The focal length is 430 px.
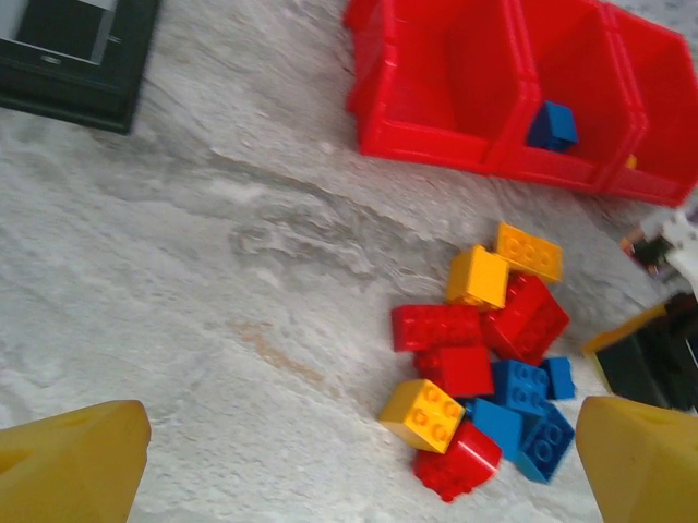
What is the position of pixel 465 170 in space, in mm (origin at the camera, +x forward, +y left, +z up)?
(352, -91, 76)

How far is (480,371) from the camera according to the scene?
291 millimetres

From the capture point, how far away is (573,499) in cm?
32.7

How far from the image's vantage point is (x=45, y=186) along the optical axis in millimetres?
251

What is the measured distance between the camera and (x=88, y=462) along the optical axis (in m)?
0.07

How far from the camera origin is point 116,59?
246 mm

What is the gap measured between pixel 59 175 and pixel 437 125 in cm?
29.1

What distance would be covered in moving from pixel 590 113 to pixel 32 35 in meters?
0.43

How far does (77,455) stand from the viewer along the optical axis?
0.07m

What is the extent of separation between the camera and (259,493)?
9.75 inches

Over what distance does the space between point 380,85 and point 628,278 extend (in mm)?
322

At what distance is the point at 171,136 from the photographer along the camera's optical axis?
28.9cm

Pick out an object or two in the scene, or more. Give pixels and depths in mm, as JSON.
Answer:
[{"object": "blue lego", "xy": [554, 126], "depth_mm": 391}, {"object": "tray", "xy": [426, 136], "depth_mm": 317}]

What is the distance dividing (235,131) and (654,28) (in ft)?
1.43

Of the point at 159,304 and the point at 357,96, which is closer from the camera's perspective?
the point at 159,304

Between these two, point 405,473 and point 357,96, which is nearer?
point 405,473

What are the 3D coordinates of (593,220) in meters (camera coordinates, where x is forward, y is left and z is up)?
(0.429, -0.242, 0.042)

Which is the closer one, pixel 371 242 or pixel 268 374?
pixel 268 374
